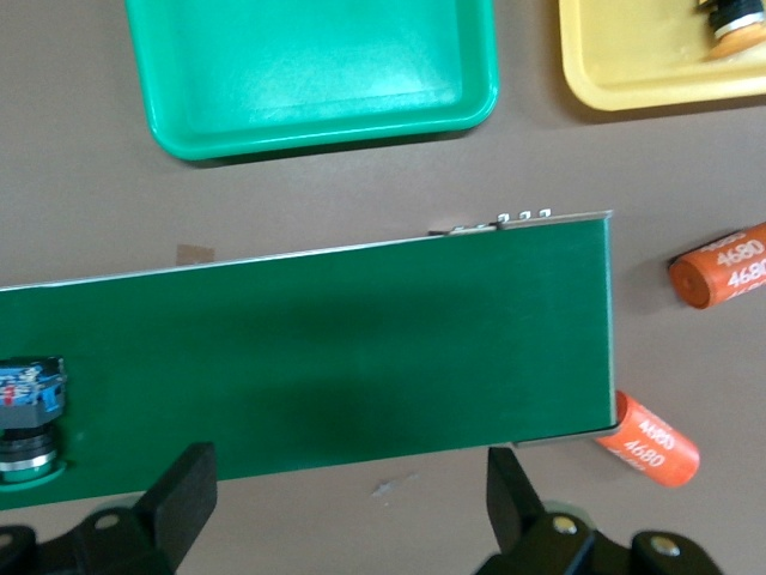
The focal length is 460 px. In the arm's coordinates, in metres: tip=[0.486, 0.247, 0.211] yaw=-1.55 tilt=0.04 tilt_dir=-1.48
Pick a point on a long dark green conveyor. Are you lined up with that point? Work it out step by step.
Long dark green conveyor: pixel (352, 353)
Where the gripper would land: (359, 353)
Error right in the image ~ -0.005 m
Error up in the image ~ 0.000 m
Image right, in the arm's axes = (cos(yaw), sin(yaw)) = (cos(-1.55), sin(-1.55)) = (0.021, -1.000)
Image up, in the arm's axes = (-sin(yaw), cos(yaw)) = (1.000, 0.021)
Move = error right * image right + error up * image up = -0.005 * (0.021, -1.000) + 0.000 * (1.000, 0.021) = (0.000, 0.005) m
New position = tip + move = (0.486, 0.247) + (0.000, 0.005) = (0.486, 0.252) m
Distance to move = sqrt(0.000**2 + 0.005**2) = 0.005 m
Lined up (within 0.02 m)? 0.005 < 0.02, so yes
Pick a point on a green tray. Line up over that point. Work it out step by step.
Green tray: pixel (243, 77)
Where the gripper would land: (359, 353)
Error right in the image ~ -0.084 m
Error up in the image ~ 0.198 m
Image right, in the arm's axes = (cos(yaw), sin(yaw)) = (cos(-1.55), sin(-1.55)) = (0.021, -1.000)
Image up, in the arm's axes = (-sin(yaw), cos(yaw)) = (1.000, 0.021)
Move = error right * image right + error up * image up = -0.084 * (0.021, -1.000) + 0.198 * (1.000, 0.021) = (0.196, 0.088) m
New position = tip + move = (0.486, 0.247) + (0.196, 0.088) = (0.682, 0.335) m
Distance to move = sqrt(0.196**2 + 0.088**2) = 0.215 m
Lined up to begin with (within 0.02 m)? 0.215 >= 0.02, so no
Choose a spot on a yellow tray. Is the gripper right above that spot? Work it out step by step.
Yellow tray: pixel (634, 53)
Where the gripper would land: (359, 353)
Error right in the image ~ 0.218 m
Error up in the image ~ 0.219 m
Image right, in the arm's axes = (cos(yaw), sin(yaw)) = (cos(-1.55), sin(-1.55)) = (0.021, -1.000)
Image up, in the arm's axes = (-sin(yaw), cos(yaw)) = (1.000, 0.021)
Move = error right * image right + error up * image up = 0.218 * (0.021, -1.000) + 0.219 * (1.000, 0.021) = (0.224, -0.213) m
New position = tip + move = (0.486, 0.247) + (0.224, -0.213) = (0.710, 0.034) m
Distance to move = sqrt(0.224**2 + (-0.213)**2) = 0.309 m
Lined up (within 0.02 m)? 0.309 >= 0.02, so no
